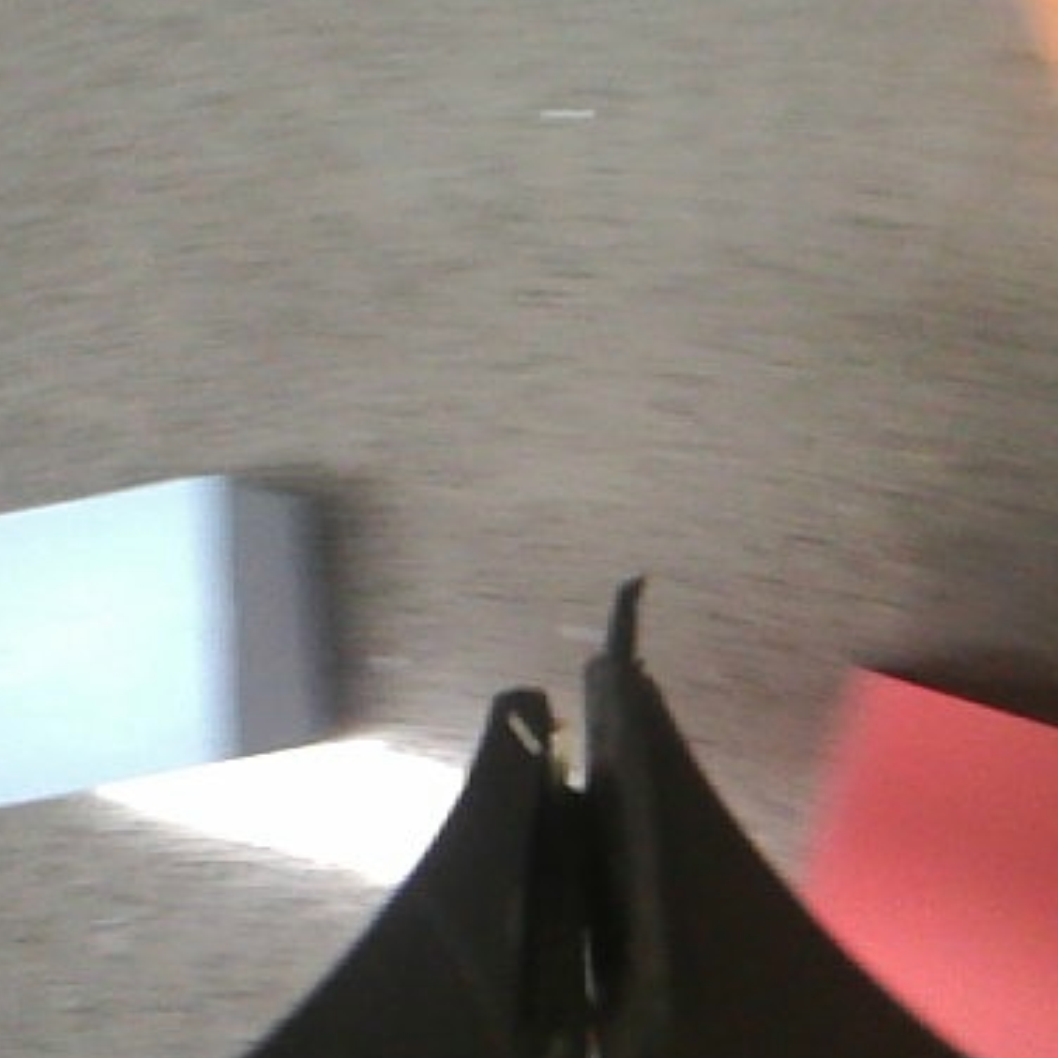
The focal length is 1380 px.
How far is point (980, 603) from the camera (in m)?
0.32
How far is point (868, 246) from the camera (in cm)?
33.6
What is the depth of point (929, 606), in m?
0.32
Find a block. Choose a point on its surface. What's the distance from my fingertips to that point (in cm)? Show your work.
Where the fingertips would meet: pixel (589, 795), depth ≈ 11.7 cm
Block: pixel (133, 631), depth ≈ 28.5 cm
Ahead = object depth - fingertip depth = 28.5 - 11.7 = 16.8 cm
Right of the fingertips ≈ -8.9 cm
Down from the fingertips ≈ 1.3 cm
Straight-line distance = sqrt(ahead^2 + right^2 + down^2) = sqrt(16.8^2 + (-8.9)^2 + 1.3^2) = 19.1 cm
